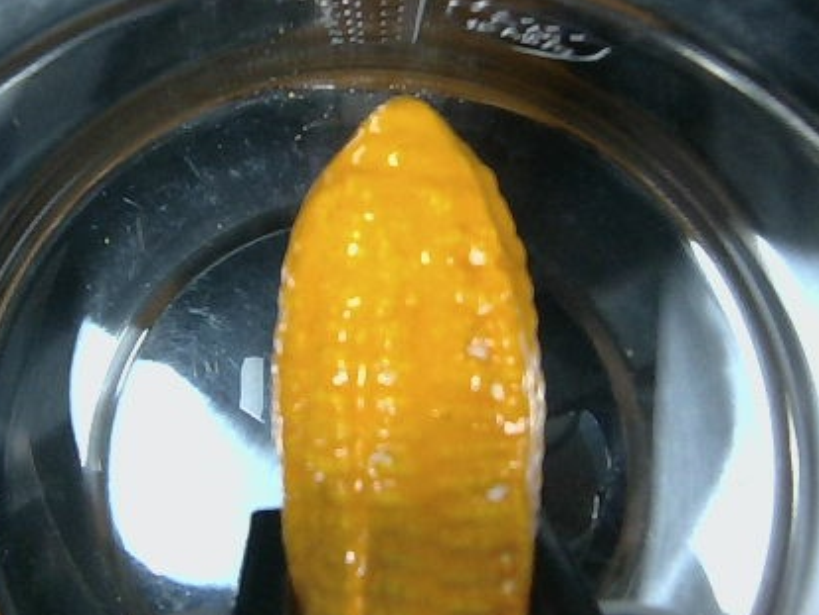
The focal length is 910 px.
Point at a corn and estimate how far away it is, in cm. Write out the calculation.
Pixel: (408, 376)
Edges: (275, 402), (543, 402)
Apparent size = 543 - 275 = 268 px
Real size ≈ 3.9 cm
Depth = focal length × real size / apparent size = 910 × 3.9 / 268 = 13.2 cm
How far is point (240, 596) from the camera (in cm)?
12.2
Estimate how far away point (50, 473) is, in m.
0.221
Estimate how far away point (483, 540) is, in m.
0.124
